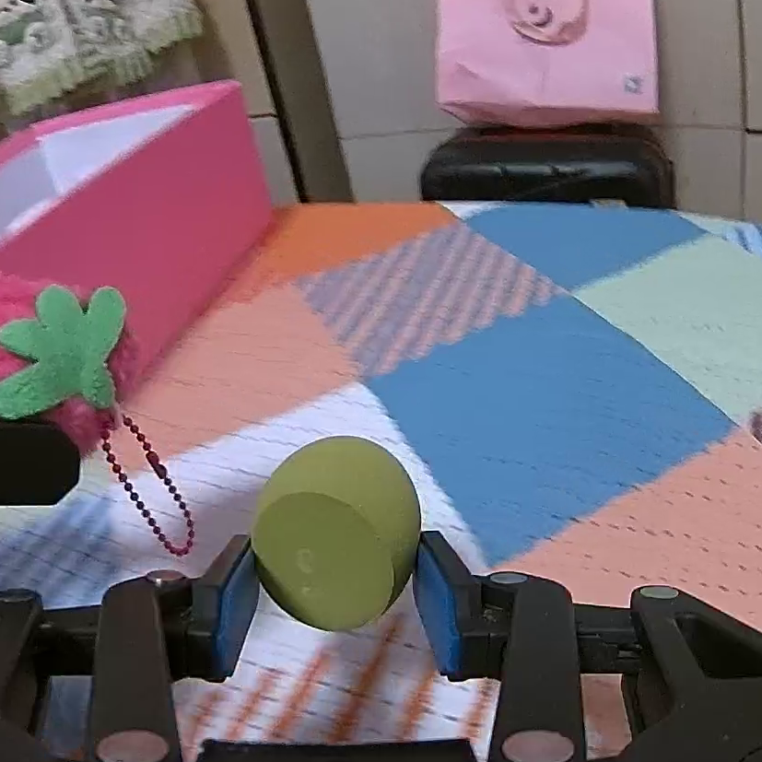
Prompt: Which side of centre would the patchwork bed cover seen at <530, 384> appear on in a copy of this photo wrongly mirrored left-to-right twice, right or left?
Response: Right

Prompt: Would the centre of the photo get closer to the patchwork bed cover seen at <530, 384> if the patchwork bed cover seen at <530, 384> were nudged slightly rightward?
Response: No

